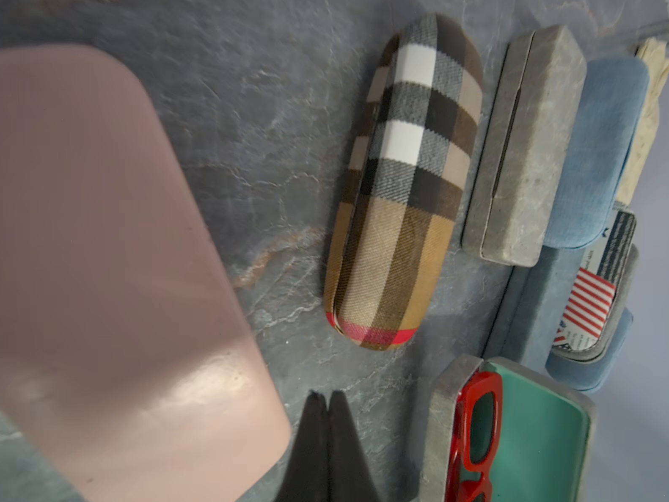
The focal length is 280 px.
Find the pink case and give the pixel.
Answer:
(61, 260)

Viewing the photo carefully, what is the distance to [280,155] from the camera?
13.6 cm

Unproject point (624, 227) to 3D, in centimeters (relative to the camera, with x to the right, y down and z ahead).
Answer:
(29.5, -2.3, 31.0)

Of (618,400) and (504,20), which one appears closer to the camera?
(504,20)

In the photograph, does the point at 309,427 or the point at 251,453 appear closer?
the point at 309,427

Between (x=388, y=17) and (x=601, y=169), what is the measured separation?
216mm

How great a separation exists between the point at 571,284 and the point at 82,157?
397 mm

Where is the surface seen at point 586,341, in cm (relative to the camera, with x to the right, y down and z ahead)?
(26.3, 8.9, 31.7)

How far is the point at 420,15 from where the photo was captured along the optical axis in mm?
171

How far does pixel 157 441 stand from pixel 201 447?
0.057 feet

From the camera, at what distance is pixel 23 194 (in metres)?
0.066

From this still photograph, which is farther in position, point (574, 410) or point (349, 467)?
point (574, 410)

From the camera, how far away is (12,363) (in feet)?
0.231

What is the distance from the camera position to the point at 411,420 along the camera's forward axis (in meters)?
0.245

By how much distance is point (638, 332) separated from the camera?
0.513 meters

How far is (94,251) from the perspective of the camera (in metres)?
0.077

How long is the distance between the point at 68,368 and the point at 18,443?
55mm

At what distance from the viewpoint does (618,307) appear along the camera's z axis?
0.341m
